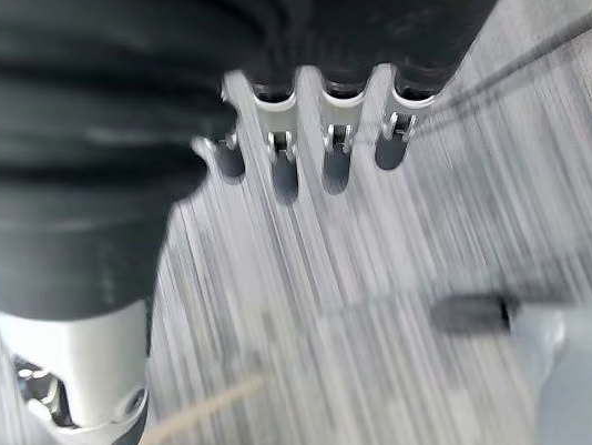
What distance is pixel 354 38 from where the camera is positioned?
0.266 feet

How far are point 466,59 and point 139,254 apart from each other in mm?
620

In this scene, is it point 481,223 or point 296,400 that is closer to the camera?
point 481,223

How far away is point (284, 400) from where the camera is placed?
638mm

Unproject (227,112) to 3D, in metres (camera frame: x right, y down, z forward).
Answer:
(-0.013, -0.021, 0.067)

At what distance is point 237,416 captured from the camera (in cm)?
67.3

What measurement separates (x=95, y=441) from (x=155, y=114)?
0.075 metres

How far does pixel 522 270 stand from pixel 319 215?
0.307m

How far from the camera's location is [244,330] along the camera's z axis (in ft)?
2.206

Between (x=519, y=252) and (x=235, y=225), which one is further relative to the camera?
(x=235, y=225)

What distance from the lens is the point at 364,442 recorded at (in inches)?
23.04

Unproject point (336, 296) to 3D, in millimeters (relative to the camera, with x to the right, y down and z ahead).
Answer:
(70, 130, 612)

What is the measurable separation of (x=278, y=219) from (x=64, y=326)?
0.597 meters

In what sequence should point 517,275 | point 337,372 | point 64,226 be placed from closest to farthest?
point 64,226, point 517,275, point 337,372

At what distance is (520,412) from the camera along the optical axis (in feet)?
1.659

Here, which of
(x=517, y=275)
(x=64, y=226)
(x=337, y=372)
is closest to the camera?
(x=64, y=226)

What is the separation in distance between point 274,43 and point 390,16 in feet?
0.088

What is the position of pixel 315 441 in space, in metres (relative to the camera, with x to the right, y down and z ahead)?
(0.035, 0.395, 0.614)

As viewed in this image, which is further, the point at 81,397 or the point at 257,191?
the point at 257,191

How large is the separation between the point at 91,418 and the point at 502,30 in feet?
2.145

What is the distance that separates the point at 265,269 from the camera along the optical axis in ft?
2.165

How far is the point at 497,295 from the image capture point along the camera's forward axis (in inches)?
20.67

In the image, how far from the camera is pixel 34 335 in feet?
0.186
